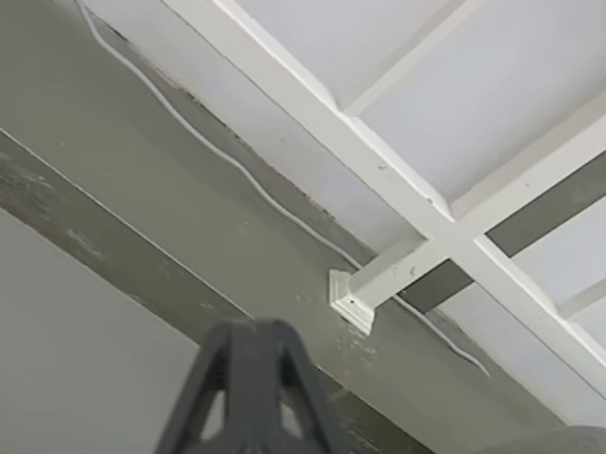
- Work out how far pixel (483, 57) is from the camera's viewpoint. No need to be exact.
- 1.06 meters, roughly.
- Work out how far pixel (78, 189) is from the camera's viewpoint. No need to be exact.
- 0.72 meters, roughly.
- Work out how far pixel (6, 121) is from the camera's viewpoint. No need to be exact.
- 0.70 meters, roughly.
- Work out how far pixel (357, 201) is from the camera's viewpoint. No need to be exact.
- 1.14 meters, roughly.
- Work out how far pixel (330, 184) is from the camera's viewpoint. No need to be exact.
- 1.13 meters, roughly.
